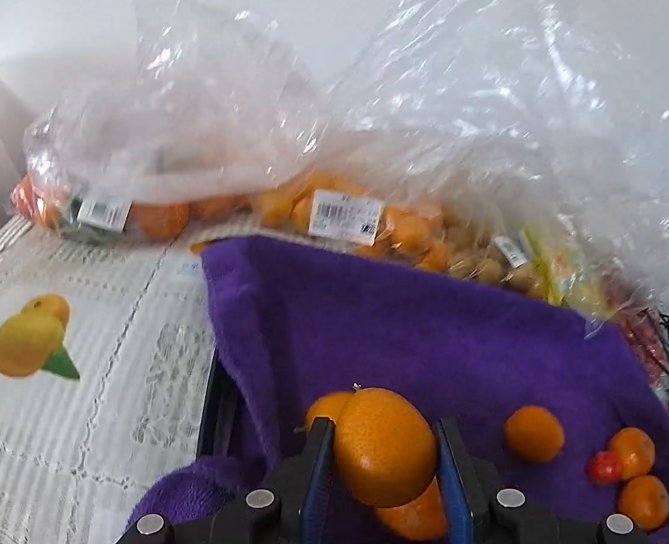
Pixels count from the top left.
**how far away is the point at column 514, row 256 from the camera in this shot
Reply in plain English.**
It's roughly 12.2in from the lens.

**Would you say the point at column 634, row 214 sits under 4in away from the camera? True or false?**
false

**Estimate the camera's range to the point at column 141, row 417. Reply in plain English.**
6.0in from the camera.

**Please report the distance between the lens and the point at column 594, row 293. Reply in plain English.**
Close to 9.7in.

